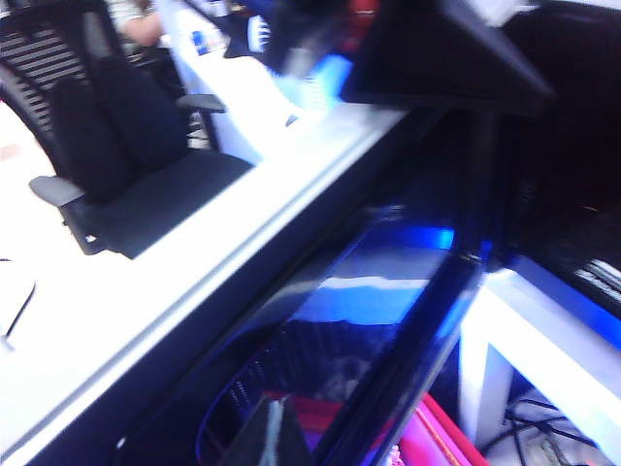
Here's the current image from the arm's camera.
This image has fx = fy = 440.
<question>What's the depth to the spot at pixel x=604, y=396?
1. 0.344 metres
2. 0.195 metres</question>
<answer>1</answer>
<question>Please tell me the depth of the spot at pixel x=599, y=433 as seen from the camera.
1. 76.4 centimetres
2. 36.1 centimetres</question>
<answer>2</answer>
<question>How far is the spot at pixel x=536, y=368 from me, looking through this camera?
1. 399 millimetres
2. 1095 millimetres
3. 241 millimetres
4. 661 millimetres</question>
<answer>1</answer>
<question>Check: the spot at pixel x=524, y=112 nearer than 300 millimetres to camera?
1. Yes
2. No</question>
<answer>1</answer>
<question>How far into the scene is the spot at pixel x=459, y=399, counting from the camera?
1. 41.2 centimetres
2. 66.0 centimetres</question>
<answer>2</answer>
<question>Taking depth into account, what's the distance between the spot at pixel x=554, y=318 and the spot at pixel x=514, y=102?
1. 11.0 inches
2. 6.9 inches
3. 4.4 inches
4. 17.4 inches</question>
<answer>1</answer>
